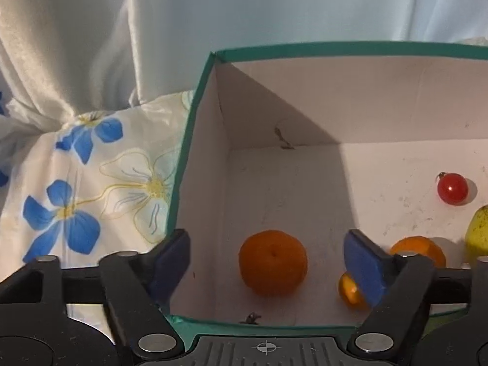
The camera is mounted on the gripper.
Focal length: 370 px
Q1. Ranking the objects by how close they appear to the image's bottom edge, closest first, does the orange fruit seen at (x=273, y=260) rank above the small red tomato seen at (x=454, y=190)?
[a] yes [b] no
A1. [a] yes

Q2. Which side edge of the image does the orange fruit seen at (x=273, y=260) fail to be nearer to than the small red tomato seen at (x=454, y=190), right or left?
[a] right [b] left
A2. [a] right

Q3. For someone facing the camera, would it be right to tell them the orange fruit seen at (x=273, y=260) is on their right compared to the small red tomato seen at (x=454, y=190)?
[a] no [b] yes
A3. [b] yes

